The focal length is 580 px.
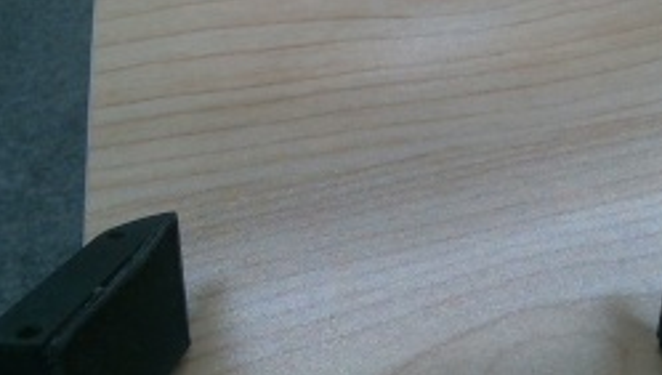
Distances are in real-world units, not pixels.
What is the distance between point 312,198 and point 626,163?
0.07 metres

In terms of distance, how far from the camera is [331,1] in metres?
0.14

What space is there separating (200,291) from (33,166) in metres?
0.90

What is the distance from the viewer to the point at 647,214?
110mm

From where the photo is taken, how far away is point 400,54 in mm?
135

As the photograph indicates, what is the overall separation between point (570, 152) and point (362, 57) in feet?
0.17

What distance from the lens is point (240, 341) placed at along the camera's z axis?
0.10m

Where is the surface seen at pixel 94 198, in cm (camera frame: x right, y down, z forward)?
(-4.8, 0.2, 12.1)

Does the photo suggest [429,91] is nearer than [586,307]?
No

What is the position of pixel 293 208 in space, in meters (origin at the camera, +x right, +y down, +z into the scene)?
(-0.007, 0.004, 0.116)

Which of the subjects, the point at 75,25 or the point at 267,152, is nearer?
the point at 267,152

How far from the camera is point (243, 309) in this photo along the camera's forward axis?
107mm

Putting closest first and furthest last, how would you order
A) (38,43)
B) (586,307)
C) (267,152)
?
(586,307), (267,152), (38,43)

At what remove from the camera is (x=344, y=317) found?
104 millimetres

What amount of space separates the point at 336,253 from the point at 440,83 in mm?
47

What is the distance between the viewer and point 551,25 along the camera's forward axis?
13.6 cm

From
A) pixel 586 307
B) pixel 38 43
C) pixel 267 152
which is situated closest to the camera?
pixel 586 307

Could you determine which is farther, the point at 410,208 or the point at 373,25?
the point at 373,25

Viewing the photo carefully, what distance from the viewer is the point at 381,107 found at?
0.418 feet

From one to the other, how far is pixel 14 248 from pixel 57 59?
0.34 meters

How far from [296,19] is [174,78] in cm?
3.2

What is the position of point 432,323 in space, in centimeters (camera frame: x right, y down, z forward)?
(1.8, 2.5, 10.2)

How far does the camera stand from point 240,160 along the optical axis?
0.12 metres
